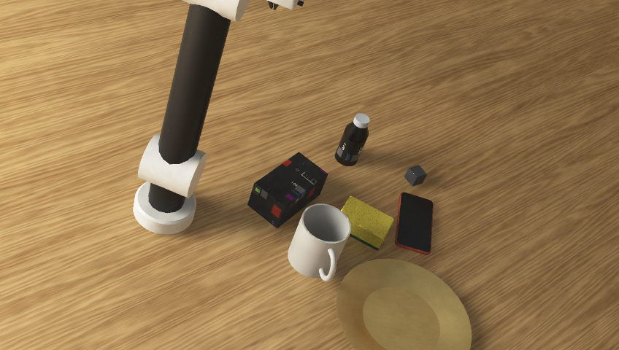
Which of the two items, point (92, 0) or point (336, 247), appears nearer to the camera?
point (336, 247)

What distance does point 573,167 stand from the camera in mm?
1782

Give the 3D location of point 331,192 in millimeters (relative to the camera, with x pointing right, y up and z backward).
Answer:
(44, -34, -1513)

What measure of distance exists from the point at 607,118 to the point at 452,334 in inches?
36.29

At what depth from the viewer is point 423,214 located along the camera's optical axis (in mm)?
1525

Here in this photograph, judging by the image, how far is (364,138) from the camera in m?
1.530

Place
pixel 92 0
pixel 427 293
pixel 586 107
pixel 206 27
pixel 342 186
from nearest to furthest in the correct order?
pixel 206 27, pixel 427 293, pixel 342 186, pixel 92 0, pixel 586 107

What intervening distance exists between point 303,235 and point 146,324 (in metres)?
0.296

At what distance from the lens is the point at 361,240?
1.437 m

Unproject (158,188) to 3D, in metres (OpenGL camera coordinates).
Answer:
(-0.254, -0.023, -1.284)

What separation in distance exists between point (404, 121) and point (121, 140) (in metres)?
0.638

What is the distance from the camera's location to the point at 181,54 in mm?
1135

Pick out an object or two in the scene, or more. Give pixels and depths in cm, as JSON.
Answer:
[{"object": "phone", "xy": [414, 224], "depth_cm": 150.0}, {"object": "plate", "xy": [401, 308], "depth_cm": 134.9}]

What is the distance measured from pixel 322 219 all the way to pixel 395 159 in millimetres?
329

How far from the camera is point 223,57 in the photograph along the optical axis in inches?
67.79

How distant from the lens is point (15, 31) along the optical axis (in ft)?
5.237

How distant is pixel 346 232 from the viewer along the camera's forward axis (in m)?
1.336

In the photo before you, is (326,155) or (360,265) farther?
(326,155)
